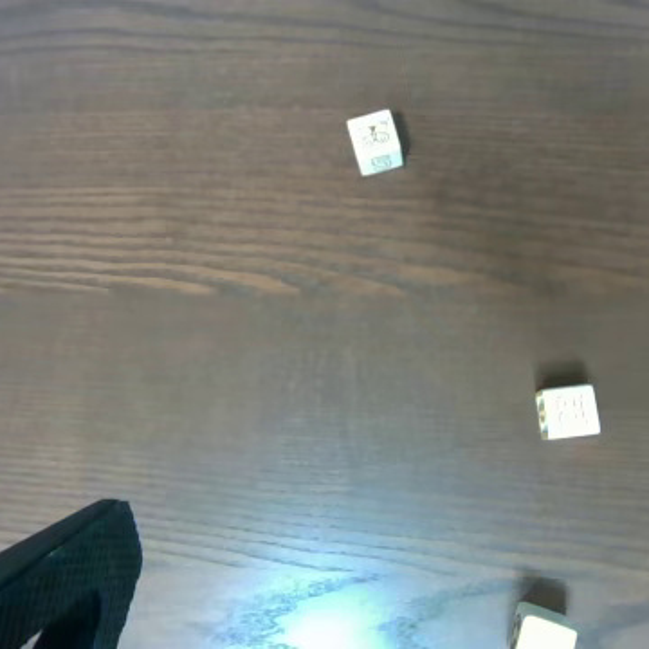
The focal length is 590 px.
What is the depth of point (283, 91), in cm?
43.8
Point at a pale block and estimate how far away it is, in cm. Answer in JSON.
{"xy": [566, 404], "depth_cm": 35.0}
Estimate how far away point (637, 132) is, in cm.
41.2
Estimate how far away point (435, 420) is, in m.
0.383
